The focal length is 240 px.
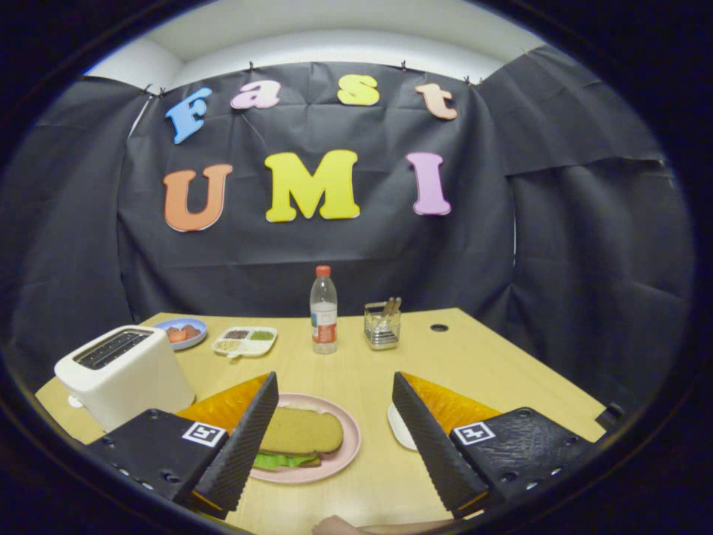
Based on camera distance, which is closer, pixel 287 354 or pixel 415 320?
pixel 287 354

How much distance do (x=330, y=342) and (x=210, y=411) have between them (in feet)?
1.519

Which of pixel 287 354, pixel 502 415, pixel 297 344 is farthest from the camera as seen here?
pixel 297 344

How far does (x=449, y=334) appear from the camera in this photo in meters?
0.638

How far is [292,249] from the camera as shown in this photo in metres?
0.846

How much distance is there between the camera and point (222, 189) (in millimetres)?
775

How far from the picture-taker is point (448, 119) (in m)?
0.827

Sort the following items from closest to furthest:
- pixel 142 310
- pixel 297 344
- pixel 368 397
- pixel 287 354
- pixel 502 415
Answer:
pixel 502 415
pixel 368 397
pixel 287 354
pixel 297 344
pixel 142 310

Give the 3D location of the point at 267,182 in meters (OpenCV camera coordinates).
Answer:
(-0.330, -0.371, 0.806)

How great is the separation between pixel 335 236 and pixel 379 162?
38.4 centimetres

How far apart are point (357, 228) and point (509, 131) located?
911mm

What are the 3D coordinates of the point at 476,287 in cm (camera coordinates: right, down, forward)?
(51.7, 9.7, 93.5)

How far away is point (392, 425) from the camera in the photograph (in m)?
0.277

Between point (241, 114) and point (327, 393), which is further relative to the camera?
point (241, 114)

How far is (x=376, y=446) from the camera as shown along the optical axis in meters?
0.239

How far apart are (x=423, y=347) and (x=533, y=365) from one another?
30.6 cm

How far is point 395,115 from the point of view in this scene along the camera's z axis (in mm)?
823

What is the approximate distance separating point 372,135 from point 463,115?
1.620 feet

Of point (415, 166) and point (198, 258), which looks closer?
point (198, 258)

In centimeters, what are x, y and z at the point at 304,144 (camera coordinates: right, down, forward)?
(-19.7, -55.3, 80.3)

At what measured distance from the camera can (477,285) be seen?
0.933 meters

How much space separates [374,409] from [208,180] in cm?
100.8

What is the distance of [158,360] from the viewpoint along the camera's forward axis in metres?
0.223
